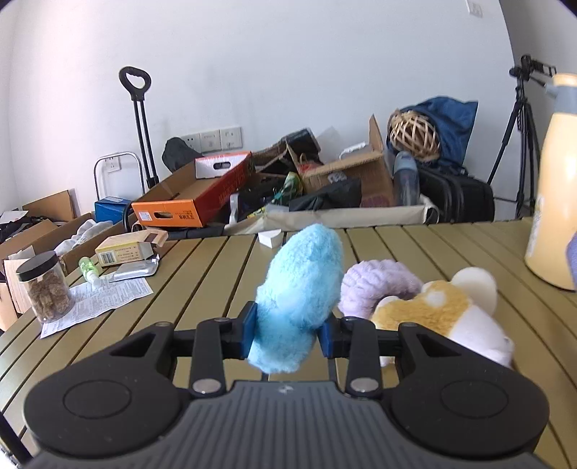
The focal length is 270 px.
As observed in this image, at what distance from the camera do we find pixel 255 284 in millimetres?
379

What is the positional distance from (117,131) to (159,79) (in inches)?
12.33

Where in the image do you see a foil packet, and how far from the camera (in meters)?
(133, 271), 0.425 meters

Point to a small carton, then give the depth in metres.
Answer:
[126, 247], 0.466 metres

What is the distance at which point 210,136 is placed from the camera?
102.0cm

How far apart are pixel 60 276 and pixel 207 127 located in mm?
866

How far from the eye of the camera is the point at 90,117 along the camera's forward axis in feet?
3.158

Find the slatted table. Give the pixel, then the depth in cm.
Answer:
(202, 274), 41.7 cm

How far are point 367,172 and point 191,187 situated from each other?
55.6 cm

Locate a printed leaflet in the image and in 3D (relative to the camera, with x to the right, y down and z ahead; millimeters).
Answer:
(105,303), at (-283, 97, 343)

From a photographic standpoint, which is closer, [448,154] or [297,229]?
[297,229]

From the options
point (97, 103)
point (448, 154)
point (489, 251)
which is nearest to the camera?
point (489, 251)

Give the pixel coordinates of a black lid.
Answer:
(37, 266)

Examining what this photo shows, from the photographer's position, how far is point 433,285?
22.0 cm

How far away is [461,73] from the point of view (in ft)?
2.755

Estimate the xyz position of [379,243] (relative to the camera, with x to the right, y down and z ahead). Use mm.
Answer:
(165, 4, 461)

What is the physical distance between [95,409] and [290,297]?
0.299 ft

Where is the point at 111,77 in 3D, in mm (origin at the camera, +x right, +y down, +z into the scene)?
(-835, -777, 898)

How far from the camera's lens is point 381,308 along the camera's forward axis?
8.30 inches

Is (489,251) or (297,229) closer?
(489,251)

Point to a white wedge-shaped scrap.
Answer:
[269,238]

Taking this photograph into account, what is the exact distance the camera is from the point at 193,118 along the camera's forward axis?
39.07 inches

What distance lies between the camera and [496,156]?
0.947 metres
